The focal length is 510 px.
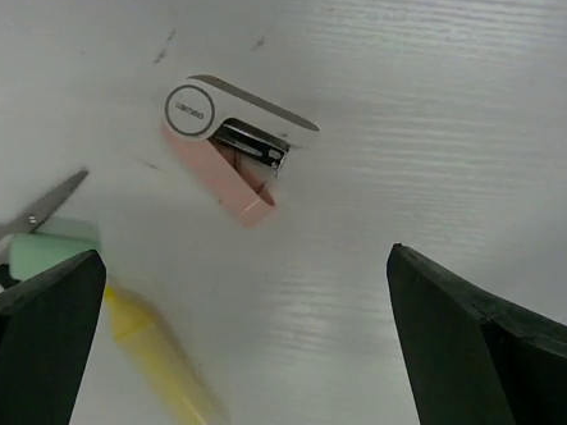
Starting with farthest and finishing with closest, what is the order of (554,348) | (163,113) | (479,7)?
(163,113), (479,7), (554,348)

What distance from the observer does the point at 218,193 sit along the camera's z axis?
0.23 meters

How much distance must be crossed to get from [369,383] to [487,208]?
0.11m

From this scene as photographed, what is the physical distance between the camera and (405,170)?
237mm

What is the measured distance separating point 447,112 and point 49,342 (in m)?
0.19

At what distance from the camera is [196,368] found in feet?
0.89

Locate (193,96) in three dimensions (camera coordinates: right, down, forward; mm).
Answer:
(-39, -51, 218)

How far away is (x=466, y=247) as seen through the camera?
24.5 cm

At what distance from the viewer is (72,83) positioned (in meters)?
0.24

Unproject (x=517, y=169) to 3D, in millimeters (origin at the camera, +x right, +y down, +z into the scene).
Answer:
(107, -20, 234)

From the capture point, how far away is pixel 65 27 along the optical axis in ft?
0.75

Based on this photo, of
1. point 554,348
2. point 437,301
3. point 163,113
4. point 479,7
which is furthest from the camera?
point 163,113

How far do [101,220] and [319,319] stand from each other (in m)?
0.12

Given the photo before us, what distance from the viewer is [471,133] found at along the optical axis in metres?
0.23

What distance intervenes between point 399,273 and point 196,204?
133 mm

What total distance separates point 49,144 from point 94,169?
2.6 cm

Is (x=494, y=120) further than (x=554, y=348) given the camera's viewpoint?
Yes

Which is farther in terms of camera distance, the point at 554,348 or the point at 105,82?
the point at 105,82

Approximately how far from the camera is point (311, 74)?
229 mm

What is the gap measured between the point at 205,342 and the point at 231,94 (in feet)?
0.43

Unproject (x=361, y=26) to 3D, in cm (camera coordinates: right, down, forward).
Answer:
(3.4, -8.2, 22.2)

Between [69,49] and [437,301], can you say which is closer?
[437,301]

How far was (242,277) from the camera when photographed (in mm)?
257
